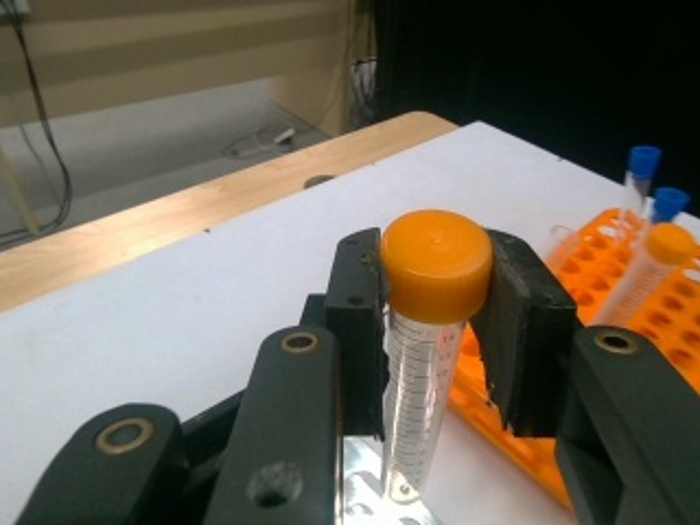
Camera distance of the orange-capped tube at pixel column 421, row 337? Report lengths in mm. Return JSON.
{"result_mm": 97}
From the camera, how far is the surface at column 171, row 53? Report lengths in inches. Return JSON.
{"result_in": 57.9}
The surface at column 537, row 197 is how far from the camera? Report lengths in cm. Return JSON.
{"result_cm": 48.6}
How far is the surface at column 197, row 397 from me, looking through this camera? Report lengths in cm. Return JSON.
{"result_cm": 29.5}
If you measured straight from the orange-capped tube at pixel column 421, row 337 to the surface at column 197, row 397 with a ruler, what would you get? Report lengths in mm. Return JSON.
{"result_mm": 235}
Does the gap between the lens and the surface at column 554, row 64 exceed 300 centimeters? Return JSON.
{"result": false}
